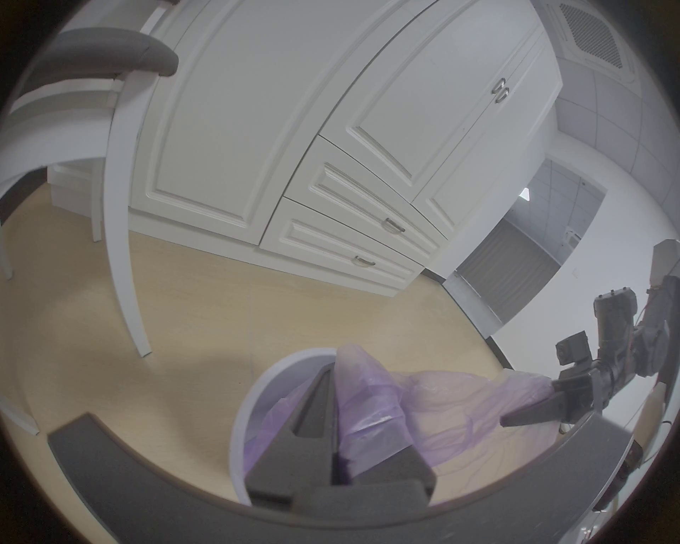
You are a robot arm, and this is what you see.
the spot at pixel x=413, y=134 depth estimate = 43 centimetres
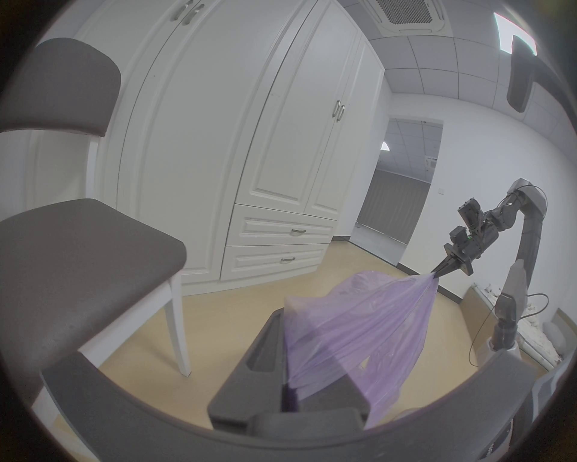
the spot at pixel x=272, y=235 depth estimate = 76 centimetres
